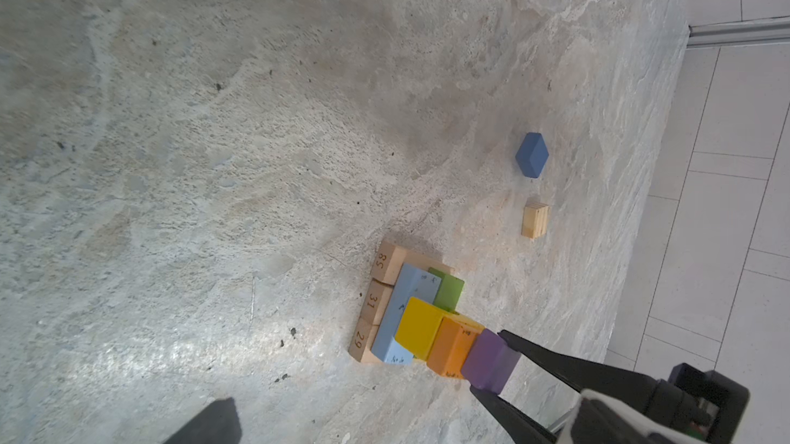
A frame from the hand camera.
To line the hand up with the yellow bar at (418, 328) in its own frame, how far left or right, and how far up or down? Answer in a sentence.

It's 1 centimetre right and 7 centimetres down in the gripper's frame.

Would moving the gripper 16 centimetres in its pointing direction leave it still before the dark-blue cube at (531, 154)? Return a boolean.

true

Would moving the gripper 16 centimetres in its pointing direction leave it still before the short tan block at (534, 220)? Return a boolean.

true

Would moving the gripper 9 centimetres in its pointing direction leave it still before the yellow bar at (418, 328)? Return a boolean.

true

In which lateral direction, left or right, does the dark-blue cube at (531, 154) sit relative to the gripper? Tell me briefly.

Right, I think.

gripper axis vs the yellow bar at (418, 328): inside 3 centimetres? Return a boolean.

false

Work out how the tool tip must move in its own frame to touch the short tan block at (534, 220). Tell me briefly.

It's 14 centimetres right, 9 centimetres down and 27 centimetres forward.

